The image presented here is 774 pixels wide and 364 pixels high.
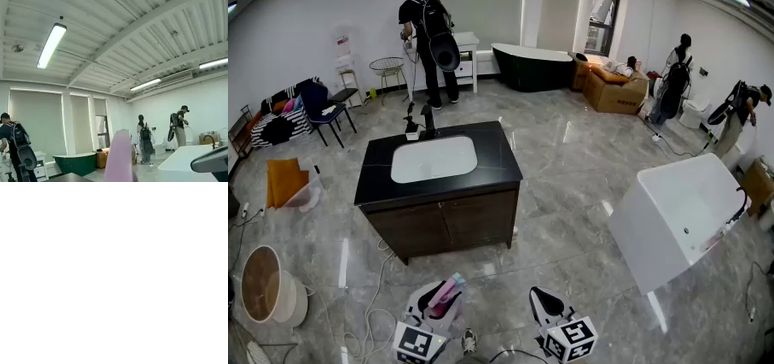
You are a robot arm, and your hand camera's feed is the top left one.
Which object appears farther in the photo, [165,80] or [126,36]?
[165,80]

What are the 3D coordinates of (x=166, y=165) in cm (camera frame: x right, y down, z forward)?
(68.8, 92.5, 115.6)

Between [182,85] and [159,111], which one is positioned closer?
[182,85]

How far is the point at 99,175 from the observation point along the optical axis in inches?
92.62

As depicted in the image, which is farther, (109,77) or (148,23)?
(109,77)

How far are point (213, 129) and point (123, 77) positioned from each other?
12.187 feet

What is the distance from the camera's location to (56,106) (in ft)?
11.438

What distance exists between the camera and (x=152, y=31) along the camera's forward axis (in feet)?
7.463

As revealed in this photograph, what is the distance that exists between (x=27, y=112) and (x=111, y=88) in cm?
309.2

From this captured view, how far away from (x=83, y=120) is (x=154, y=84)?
3.154 metres

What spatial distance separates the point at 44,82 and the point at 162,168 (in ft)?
11.658

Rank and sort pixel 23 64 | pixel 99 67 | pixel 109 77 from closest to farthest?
1. pixel 23 64
2. pixel 99 67
3. pixel 109 77

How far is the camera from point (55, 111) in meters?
3.392

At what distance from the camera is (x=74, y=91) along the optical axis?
4005 millimetres

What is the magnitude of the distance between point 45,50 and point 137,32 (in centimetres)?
158.9

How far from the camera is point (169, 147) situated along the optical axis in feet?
12.853

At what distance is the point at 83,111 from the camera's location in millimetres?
4085

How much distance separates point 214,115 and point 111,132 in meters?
4.062

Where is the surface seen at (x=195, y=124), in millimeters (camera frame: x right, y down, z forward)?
(3047, 1077, 3548)

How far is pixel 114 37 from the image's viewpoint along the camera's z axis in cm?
235.9

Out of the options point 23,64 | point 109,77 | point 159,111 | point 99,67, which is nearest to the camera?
point 23,64

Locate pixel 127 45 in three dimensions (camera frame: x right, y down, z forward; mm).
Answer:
(284, -1046, 2660)

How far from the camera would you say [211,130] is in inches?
121.82
